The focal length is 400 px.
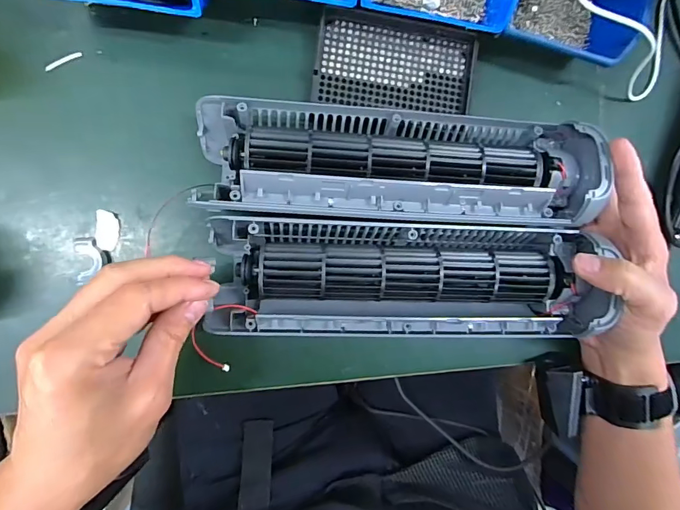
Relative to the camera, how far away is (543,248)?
336 millimetres

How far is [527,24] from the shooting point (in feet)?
1.195

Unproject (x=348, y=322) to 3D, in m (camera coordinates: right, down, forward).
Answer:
(0.006, 0.051, 0.304)

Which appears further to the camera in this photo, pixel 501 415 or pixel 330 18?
pixel 501 415

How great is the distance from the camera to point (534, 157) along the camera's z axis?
1.035 ft

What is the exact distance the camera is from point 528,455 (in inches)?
24.72

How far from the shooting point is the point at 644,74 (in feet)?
1.301

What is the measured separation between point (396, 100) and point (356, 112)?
0.049 metres

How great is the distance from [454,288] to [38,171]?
34.8cm

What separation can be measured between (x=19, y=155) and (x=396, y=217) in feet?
1.015

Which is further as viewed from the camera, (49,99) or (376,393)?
(376,393)

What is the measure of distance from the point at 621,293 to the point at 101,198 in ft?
1.335

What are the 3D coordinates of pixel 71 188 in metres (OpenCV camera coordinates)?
(-0.220, -0.054, 0.332)

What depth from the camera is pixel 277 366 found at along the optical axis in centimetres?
34.8

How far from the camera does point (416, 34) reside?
0.348 m

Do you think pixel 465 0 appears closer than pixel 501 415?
Yes

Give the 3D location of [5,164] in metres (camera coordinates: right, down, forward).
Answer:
(-0.273, -0.074, 0.330)

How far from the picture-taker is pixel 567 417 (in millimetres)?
357

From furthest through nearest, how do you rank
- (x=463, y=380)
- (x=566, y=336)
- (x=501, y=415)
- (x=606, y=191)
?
(x=501, y=415) > (x=463, y=380) > (x=566, y=336) > (x=606, y=191)

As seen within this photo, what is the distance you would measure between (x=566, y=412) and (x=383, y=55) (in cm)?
34.8

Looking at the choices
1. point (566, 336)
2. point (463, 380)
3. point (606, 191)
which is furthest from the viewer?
point (463, 380)

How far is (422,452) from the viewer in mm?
473

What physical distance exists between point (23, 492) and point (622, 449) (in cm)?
42.8
